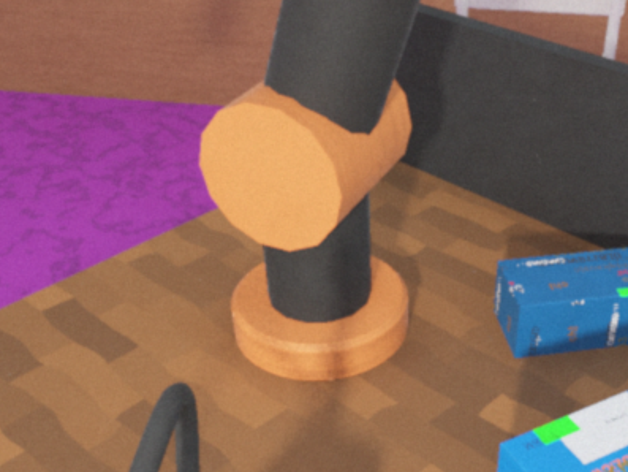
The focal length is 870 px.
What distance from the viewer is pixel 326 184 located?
0.555 metres

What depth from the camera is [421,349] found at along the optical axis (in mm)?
671

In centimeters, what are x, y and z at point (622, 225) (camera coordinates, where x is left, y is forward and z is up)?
(-27.2, 75.1, 1.0)

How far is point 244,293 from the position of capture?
688mm

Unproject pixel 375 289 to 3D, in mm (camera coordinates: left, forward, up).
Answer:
(-48, 683, -42)

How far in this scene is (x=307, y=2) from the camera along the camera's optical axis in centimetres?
51.9

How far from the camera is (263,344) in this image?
64.2 cm

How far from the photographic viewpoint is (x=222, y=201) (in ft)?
1.987

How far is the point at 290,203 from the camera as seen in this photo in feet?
1.893

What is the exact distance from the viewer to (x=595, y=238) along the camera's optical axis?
2.557 ft

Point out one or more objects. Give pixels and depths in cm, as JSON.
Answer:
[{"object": "box", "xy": [575, 301], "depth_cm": 63.0}]
